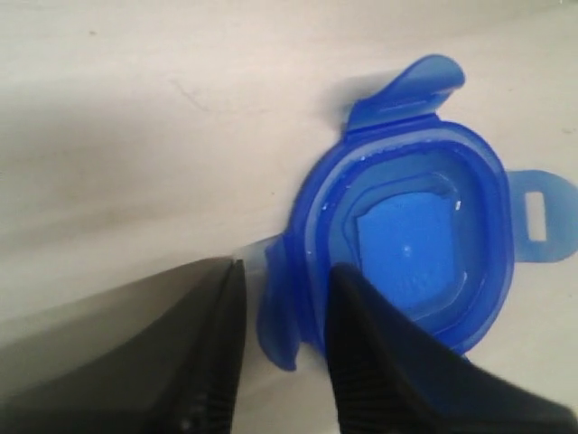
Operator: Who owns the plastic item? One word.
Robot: Unknown
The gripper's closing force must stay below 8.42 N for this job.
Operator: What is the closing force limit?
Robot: The closing force must stay below 8.42 N.
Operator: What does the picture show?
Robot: A blue plastic lid with tabs lies on a pale surface, with dark gripper fingers at the bottom edge.
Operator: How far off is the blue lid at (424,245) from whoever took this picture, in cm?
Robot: 14.8
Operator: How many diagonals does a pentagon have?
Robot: A pentagon has five diagonals.
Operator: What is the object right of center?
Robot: A blue plastic lid
